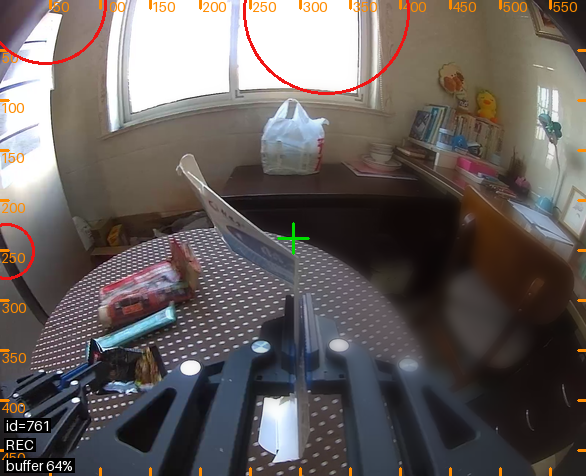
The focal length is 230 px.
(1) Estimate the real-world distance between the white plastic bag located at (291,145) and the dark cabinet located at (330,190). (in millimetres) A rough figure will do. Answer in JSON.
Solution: {"answer_mm": 246}
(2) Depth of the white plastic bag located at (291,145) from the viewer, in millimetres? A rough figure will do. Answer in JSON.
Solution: {"answer_mm": 806}
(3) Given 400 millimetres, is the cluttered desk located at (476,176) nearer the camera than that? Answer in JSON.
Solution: {"answer": false}
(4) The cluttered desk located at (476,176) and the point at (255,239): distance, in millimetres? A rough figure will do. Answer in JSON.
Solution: {"answer_mm": 997}
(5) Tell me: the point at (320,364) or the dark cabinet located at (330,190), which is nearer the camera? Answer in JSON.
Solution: {"answer": "point at (320,364)"}
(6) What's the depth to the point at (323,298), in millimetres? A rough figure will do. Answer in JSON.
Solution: {"answer_mm": 278}
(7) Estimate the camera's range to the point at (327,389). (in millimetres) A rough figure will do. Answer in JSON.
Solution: {"answer_mm": 66}
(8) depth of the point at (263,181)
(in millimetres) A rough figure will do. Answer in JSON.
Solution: {"answer_mm": 816}
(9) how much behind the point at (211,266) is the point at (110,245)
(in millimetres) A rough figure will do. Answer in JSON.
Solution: {"answer_mm": 645}
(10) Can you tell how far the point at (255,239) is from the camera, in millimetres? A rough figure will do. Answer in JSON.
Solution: {"answer_mm": 107}
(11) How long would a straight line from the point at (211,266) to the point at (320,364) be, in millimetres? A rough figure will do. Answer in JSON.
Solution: {"answer_mm": 284}
